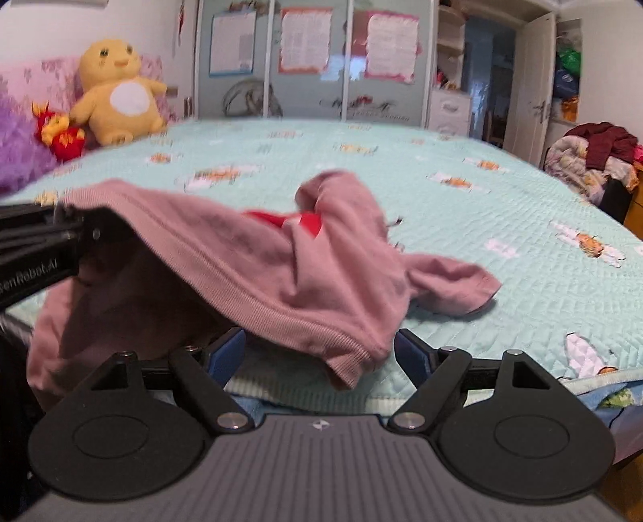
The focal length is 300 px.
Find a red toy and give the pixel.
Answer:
(60, 133)

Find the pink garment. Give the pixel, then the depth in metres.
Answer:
(281, 264), 0.188 metres

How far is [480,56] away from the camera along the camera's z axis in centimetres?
310.0

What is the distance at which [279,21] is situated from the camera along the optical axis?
74.50 inches

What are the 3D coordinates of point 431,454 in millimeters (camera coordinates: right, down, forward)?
(20, 36, 46)

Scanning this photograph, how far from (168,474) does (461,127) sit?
273.5 cm

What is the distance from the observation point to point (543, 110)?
72.72 inches

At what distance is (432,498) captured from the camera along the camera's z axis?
35 mm

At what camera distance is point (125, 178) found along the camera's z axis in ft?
1.901

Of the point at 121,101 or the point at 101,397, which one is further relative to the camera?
the point at 121,101

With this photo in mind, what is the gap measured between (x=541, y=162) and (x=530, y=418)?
2.886m

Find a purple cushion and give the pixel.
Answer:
(20, 148)

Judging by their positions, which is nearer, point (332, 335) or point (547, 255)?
point (332, 335)

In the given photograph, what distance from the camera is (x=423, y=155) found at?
0.876m

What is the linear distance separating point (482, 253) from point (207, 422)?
1.183ft

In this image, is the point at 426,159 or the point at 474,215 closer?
the point at 474,215

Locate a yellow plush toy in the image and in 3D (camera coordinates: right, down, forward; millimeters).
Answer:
[117, 92], at (-938, -772, 962)

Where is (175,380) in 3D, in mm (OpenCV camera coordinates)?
(-45, 36, 79)

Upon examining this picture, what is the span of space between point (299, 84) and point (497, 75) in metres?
3.379

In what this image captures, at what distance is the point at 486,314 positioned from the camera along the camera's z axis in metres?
0.234

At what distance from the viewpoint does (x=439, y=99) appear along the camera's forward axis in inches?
82.65
